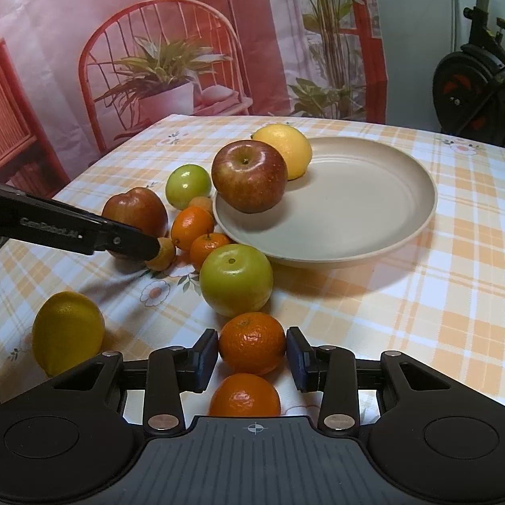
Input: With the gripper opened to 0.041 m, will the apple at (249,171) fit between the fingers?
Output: No
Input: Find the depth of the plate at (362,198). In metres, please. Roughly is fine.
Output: Approx. 0.25 m
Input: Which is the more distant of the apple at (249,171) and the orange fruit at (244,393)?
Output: The apple
